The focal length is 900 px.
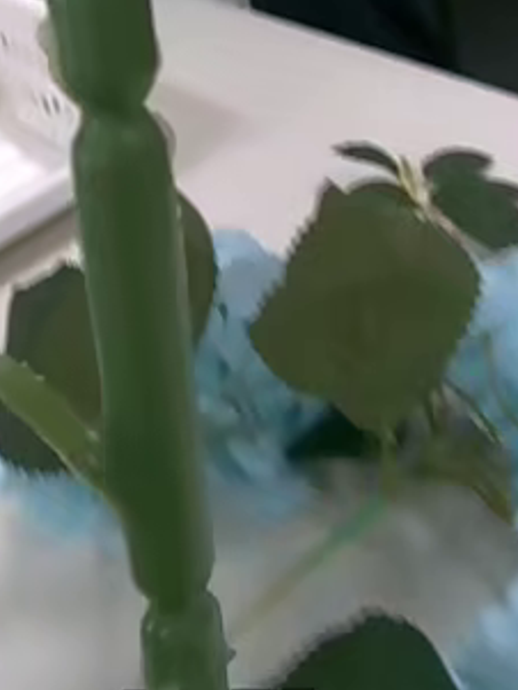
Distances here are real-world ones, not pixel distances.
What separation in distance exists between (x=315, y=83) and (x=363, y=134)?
96 millimetres

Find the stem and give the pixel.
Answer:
[120,221]

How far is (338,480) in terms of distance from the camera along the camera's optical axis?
411 millimetres

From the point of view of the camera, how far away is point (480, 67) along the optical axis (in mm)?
2023

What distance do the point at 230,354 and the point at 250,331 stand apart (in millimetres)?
67

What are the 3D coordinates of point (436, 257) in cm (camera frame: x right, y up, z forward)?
(6.1, 3.1, 31.5)

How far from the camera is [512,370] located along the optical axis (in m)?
0.33

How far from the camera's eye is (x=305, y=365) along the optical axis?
1.112 feet

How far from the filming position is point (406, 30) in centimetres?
103.4

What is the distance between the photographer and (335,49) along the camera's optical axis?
2.374 ft

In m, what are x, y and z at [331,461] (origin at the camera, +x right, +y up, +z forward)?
(0.032, -0.052, 0.419)

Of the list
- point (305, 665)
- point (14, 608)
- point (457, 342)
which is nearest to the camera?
point (305, 665)

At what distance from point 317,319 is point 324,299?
0.01m

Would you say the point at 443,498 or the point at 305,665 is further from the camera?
the point at 443,498

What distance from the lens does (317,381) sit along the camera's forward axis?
345mm

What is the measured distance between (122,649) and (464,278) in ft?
0.67

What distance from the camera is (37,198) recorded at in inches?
23.22
